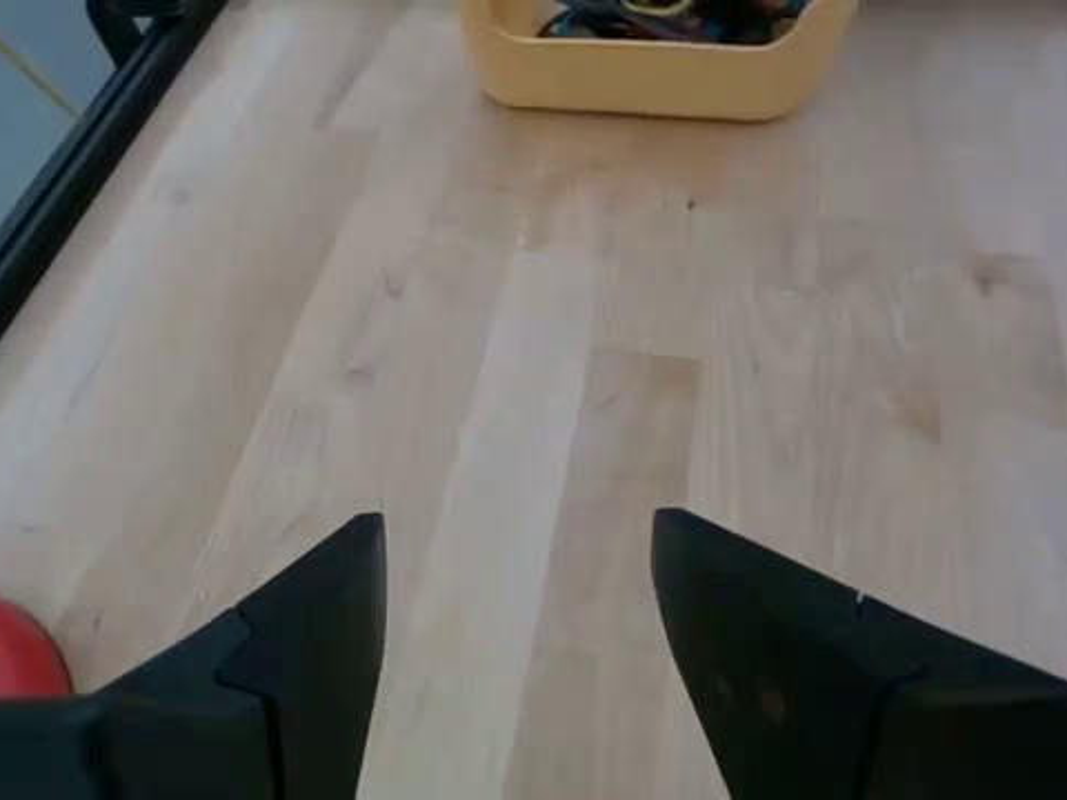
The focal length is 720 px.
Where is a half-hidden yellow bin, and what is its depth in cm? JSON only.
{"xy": [661, 78], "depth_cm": 36.0}
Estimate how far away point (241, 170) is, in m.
0.413
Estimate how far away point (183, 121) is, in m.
0.444
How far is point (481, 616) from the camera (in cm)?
26.7
